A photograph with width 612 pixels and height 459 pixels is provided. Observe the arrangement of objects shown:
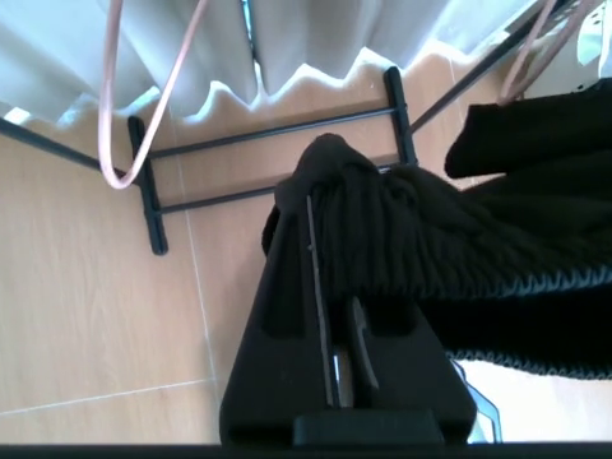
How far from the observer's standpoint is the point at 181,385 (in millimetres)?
1171

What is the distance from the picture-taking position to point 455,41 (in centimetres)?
117.4

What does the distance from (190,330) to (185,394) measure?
180mm

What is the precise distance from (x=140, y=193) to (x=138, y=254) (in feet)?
0.58

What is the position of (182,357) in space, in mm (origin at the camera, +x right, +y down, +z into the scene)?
(-351, 364, 1176)

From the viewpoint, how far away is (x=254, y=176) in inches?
47.86

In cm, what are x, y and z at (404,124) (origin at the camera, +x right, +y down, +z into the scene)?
(28.0, -30.2, 120.9)

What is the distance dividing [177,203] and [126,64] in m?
0.39

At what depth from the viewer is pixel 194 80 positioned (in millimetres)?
1057

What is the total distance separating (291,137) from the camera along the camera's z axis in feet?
4.01

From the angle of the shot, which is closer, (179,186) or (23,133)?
(23,133)

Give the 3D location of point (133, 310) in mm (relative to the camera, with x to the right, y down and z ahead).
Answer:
(-495, 231, 1175)

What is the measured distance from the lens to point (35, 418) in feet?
3.74

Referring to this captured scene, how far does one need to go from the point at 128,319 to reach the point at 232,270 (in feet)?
1.07

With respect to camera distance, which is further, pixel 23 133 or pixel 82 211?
pixel 82 211

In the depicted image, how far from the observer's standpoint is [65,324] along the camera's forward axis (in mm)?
1160

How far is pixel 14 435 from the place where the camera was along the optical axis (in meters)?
1.14

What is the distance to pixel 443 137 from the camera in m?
1.24

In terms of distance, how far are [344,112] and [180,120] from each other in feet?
1.59

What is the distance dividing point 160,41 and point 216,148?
16.41 inches

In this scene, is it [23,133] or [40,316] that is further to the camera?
[40,316]
